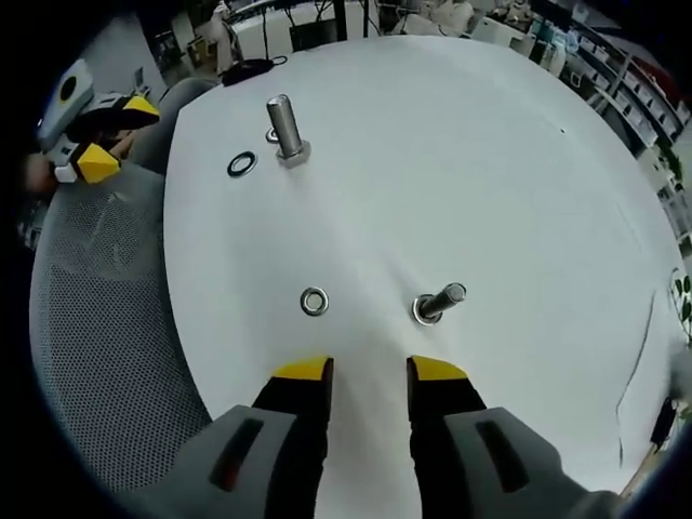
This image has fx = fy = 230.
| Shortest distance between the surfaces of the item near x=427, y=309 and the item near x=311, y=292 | 5 cm |
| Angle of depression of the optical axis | 69° |
